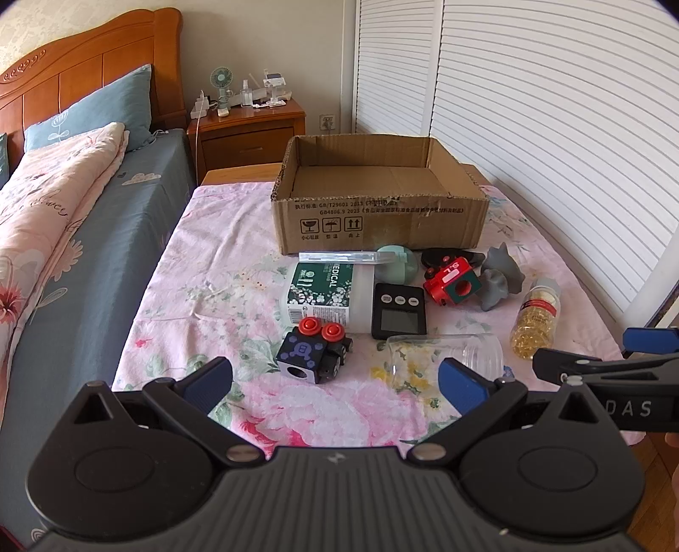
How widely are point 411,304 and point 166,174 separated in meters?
0.847

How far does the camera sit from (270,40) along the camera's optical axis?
114.5 centimetres

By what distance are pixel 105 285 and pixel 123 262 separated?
0.225 ft

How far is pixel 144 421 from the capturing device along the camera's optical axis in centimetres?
7.9

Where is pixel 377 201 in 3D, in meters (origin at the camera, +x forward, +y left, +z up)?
(0.325, -0.045, 0.089)

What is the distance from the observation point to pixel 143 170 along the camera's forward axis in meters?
0.803

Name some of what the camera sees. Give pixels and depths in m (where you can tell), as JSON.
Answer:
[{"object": "table", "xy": [203, 237], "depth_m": 0.402}, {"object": "box", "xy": [382, 224], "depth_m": 0.346}, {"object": "bed", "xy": [63, 191]}, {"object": "nightstand", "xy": [251, 128], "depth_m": 1.083}]

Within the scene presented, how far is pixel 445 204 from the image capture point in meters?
0.328

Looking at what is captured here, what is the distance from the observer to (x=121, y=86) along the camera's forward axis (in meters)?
0.841

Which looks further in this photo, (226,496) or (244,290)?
(244,290)

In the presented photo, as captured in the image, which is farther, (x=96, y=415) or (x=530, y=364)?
(x=530, y=364)

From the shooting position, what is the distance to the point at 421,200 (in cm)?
32.4

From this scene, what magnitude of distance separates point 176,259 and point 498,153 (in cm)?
68.8

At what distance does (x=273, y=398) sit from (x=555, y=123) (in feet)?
2.110

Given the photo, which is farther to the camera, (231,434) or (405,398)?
(405,398)

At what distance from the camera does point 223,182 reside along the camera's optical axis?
52.4cm

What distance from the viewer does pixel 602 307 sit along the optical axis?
16.65 inches

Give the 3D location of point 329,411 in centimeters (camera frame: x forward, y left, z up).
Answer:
(23.8, 0.5, -10.0)
